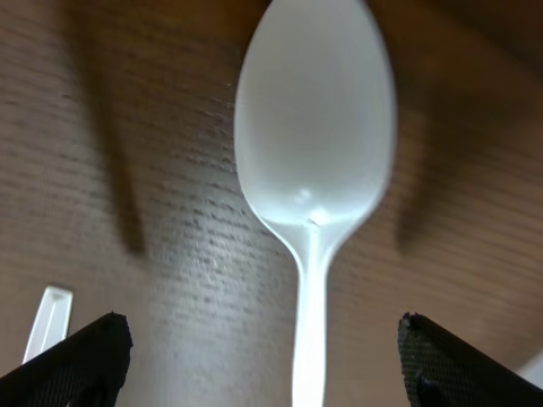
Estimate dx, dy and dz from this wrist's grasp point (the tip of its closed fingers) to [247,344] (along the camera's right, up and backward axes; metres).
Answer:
(-0.005, -0.015, -0.032)

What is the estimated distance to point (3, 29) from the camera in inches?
2.84

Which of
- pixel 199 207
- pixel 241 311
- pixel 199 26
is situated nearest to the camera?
pixel 199 26

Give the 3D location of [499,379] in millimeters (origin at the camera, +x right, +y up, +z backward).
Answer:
(38, -29, -62)

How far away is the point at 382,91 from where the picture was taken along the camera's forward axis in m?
0.084

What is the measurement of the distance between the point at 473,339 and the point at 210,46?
13.1cm

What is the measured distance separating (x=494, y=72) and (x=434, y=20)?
20 millimetres

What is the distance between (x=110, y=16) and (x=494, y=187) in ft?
0.335

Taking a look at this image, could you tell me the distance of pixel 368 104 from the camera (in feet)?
0.280

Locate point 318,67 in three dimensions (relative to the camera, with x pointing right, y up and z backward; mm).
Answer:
(10, 30, -81)

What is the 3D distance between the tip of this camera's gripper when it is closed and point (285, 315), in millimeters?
27

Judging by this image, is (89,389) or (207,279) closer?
(89,389)

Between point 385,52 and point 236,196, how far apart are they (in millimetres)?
49

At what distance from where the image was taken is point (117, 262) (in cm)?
10.5

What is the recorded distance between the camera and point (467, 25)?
0.078 meters

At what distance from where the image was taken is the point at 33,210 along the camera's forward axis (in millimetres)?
94

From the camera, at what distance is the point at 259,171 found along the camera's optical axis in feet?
0.304

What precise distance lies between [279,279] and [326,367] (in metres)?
0.048

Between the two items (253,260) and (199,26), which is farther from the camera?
(253,260)

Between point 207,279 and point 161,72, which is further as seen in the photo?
point 207,279

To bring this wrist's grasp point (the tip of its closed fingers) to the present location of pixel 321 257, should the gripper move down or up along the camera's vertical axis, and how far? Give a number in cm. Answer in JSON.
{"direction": "up", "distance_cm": 1.8}

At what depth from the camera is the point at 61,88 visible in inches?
3.11

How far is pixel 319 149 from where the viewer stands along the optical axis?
0.091 metres

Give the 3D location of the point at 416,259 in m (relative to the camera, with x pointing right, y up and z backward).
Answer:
(0.044, -0.017, -0.112)

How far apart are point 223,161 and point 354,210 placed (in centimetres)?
3.7

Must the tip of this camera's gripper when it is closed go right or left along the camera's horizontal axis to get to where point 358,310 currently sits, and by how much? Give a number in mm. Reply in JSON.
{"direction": "right", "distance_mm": 32}

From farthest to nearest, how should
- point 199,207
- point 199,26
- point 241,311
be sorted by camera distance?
point 241,311
point 199,207
point 199,26
